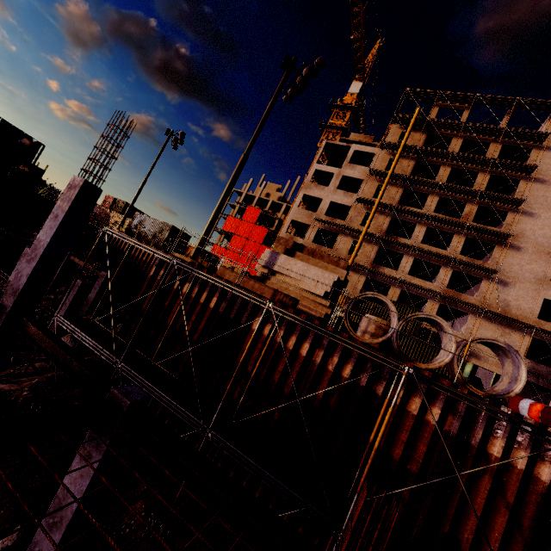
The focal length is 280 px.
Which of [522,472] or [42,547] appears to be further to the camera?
[522,472]

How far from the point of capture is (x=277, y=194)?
72.9 metres

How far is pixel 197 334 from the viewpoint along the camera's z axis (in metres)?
10.5

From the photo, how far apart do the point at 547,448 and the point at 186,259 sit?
12.8 meters

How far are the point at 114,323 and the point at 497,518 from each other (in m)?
22.2

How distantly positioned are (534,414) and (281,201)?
68681 mm

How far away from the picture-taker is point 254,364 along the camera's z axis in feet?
31.4

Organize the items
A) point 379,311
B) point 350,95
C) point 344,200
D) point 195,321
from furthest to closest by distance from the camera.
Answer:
point 350,95 > point 344,200 > point 379,311 > point 195,321

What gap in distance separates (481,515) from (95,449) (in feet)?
29.9

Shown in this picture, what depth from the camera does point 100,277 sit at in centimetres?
2070

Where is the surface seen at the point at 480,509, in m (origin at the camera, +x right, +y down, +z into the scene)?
(5.07, 5.77, 6.80)

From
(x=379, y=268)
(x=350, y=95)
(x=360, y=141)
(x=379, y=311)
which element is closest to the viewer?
(x=379, y=311)

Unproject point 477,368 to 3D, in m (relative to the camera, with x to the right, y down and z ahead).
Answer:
(24.48, 11.33, 33.41)

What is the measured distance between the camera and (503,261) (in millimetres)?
27062

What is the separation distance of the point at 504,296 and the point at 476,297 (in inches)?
91.2

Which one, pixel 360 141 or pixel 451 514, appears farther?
pixel 360 141

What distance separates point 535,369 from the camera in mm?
25531

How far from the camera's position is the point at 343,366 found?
8758 mm

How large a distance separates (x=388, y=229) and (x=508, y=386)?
1289 inches

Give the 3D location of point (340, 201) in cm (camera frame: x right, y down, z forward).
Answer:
(850, -963, 3603)

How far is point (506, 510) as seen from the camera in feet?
21.8

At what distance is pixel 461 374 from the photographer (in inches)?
319

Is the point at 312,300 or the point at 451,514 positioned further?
the point at 312,300
